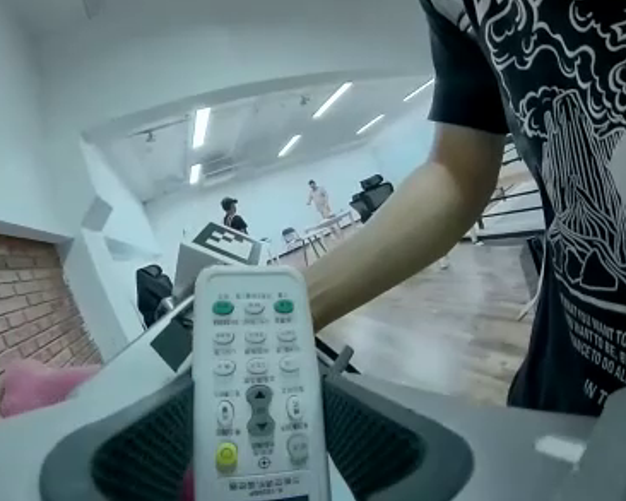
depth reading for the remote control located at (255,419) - 77mm
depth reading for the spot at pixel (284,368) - 88mm
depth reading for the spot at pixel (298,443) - 78mm
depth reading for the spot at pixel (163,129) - 2906mm
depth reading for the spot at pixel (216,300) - 90mm
